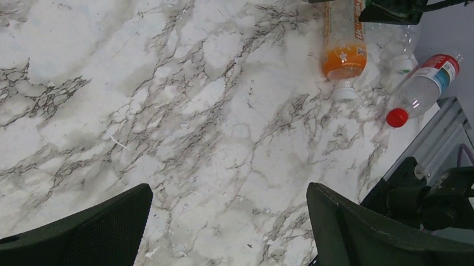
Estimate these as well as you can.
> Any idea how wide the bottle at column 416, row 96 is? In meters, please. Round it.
Just about 0.07 meters.
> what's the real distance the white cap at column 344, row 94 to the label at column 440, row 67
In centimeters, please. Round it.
21 centimeters or so.
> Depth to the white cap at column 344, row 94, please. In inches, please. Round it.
Looks like 18 inches.
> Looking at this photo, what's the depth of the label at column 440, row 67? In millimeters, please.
507 millimeters from the camera.
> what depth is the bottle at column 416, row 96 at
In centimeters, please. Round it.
51 centimeters or so.
